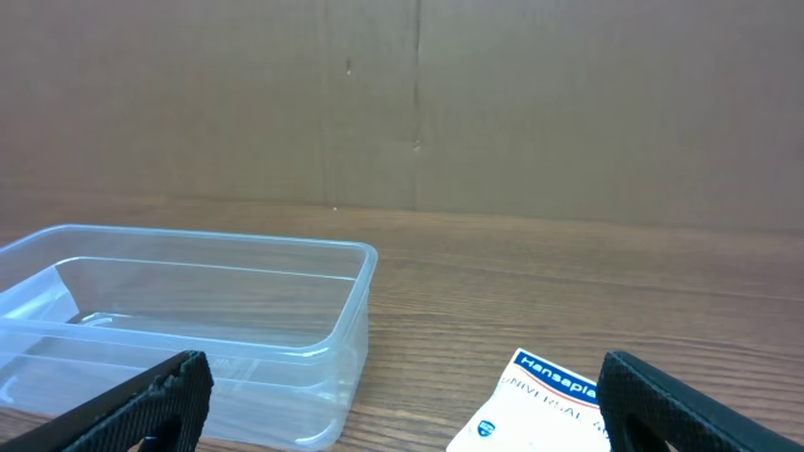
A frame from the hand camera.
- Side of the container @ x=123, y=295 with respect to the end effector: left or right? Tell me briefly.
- That's left.
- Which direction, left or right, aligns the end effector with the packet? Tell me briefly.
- It's right for the packet.
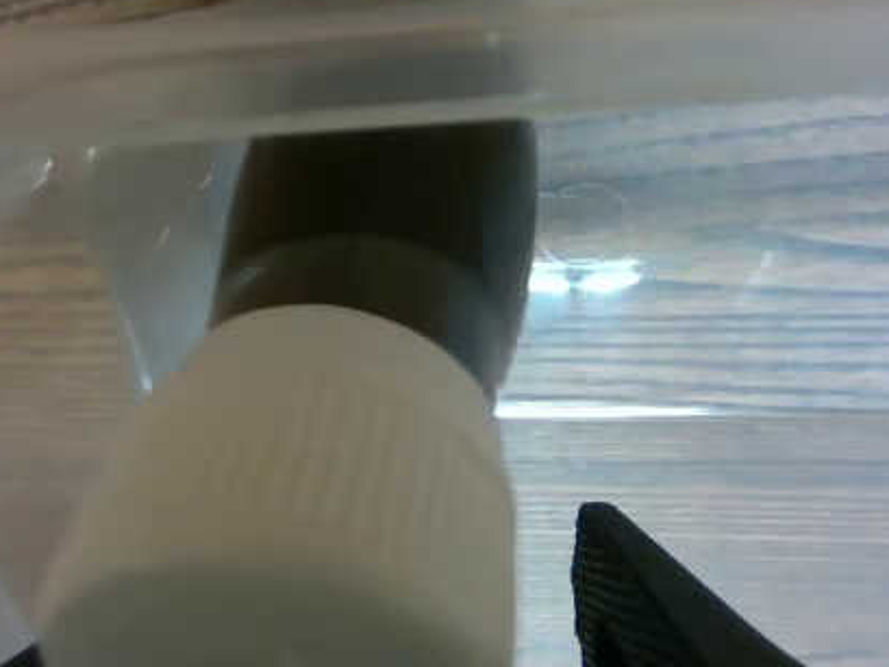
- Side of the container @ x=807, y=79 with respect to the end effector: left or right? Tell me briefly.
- That's right.
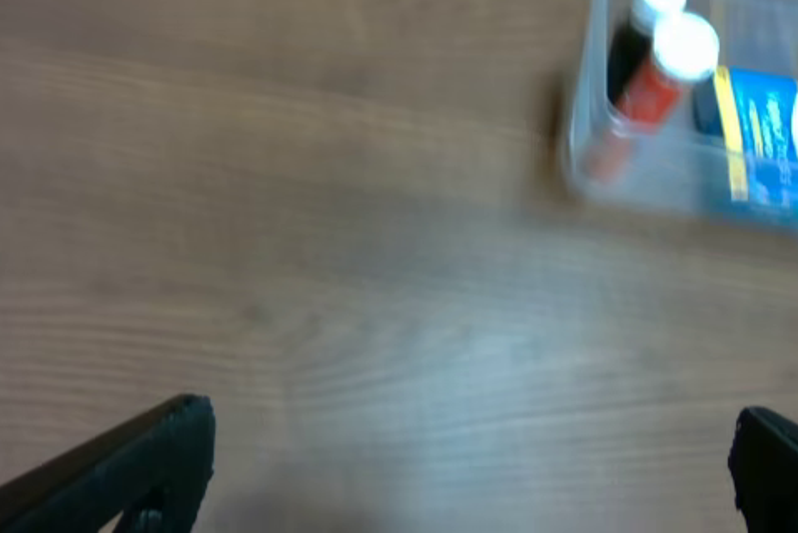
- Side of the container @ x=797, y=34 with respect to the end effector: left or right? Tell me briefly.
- That's right.
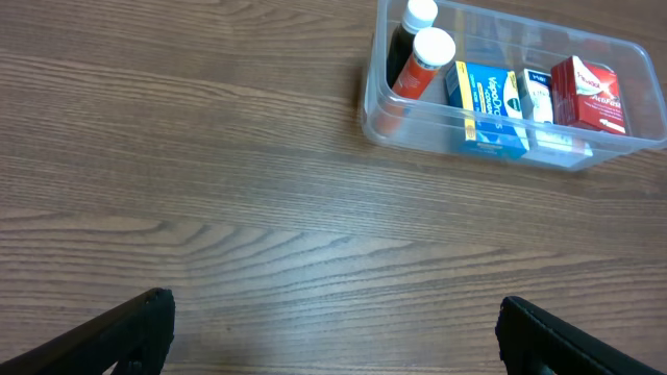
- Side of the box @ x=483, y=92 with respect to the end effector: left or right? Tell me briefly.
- That's right.
